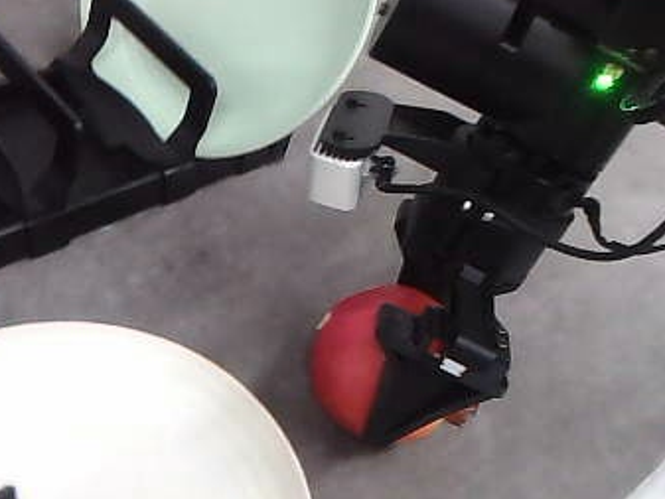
Q1. Point (334, 36) or point (480, 32): which one is farther away from the camera?
A1. point (334, 36)

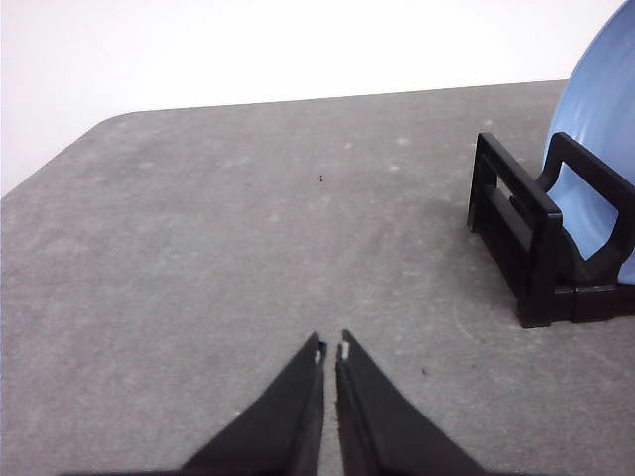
Q2. Point (246, 440) or point (549, 290): which one is farther away from the camera?
A2. point (549, 290)

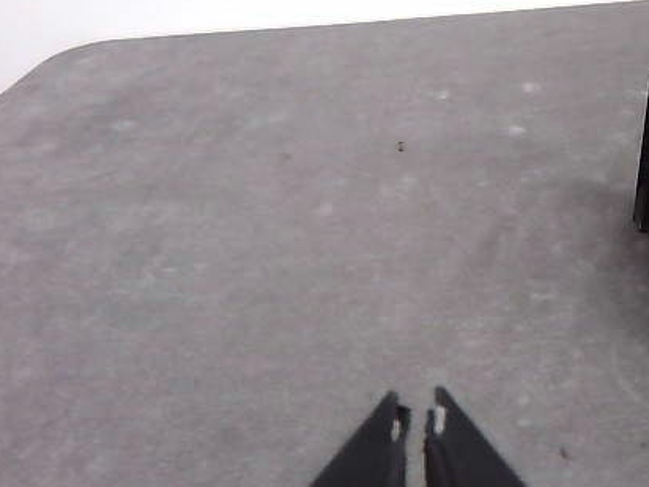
Q3. Point (133, 260) or point (300, 407): which one is farther away from the camera?
A3. point (133, 260)

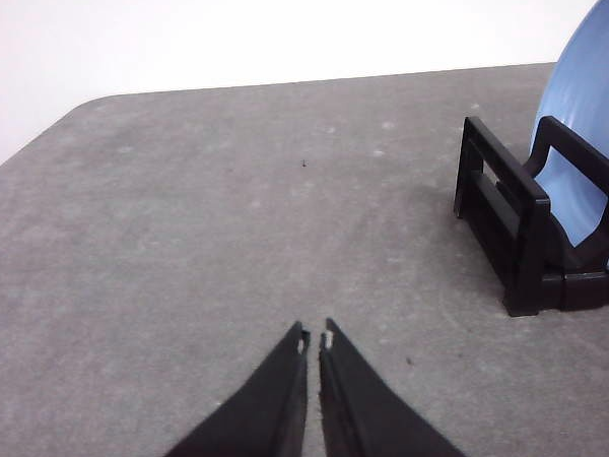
Q4. Point (23, 243) or point (331, 85): which one is farther away from the camera?
A4. point (331, 85)

